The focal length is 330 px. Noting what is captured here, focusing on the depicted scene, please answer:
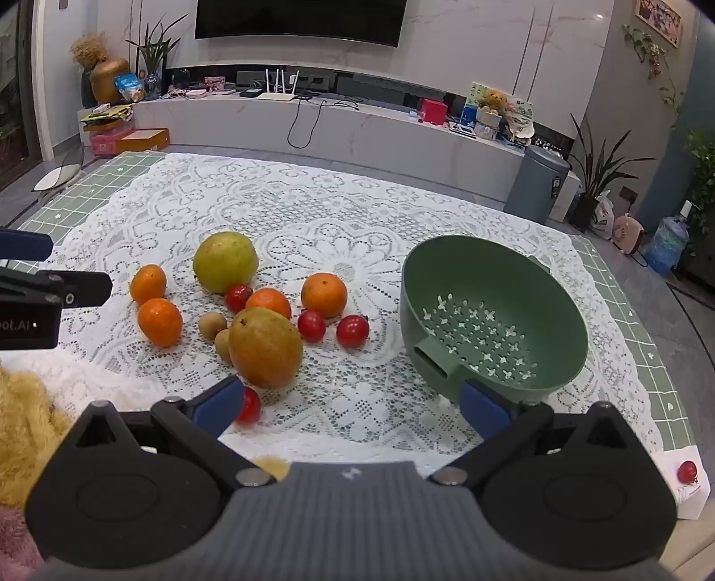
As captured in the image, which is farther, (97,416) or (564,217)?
(564,217)

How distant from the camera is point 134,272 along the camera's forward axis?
0.355 meters

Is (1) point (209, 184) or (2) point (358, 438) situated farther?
(1) point (209, 184)

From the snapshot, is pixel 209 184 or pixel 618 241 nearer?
pixel 209 184

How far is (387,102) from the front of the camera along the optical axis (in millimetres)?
1770

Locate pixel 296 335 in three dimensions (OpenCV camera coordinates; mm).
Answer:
(-44, 28, 263)

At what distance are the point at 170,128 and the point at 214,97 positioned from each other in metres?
0.377

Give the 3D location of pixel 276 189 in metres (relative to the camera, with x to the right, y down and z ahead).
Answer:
(-0.131, -0.192, 0.548)

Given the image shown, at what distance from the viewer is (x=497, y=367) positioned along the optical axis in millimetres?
333

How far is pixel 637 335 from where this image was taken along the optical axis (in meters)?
0.414

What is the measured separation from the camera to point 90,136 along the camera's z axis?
1.551 meters

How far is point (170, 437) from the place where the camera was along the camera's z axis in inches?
2.78

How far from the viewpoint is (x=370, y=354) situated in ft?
1.067

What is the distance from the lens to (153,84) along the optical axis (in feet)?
5.219

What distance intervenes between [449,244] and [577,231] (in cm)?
190.5

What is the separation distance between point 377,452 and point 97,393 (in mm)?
258

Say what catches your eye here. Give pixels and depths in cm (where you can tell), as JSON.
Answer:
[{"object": "yellow plush toy", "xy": [27, 425]}, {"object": "small red fruit", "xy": [687, 473]}, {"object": "empty green colander bowl", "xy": [494, 313], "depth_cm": 38.2}, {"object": "yellow-brown pear", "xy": [266, 349], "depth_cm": 24.1}]

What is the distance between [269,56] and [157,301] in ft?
6.519
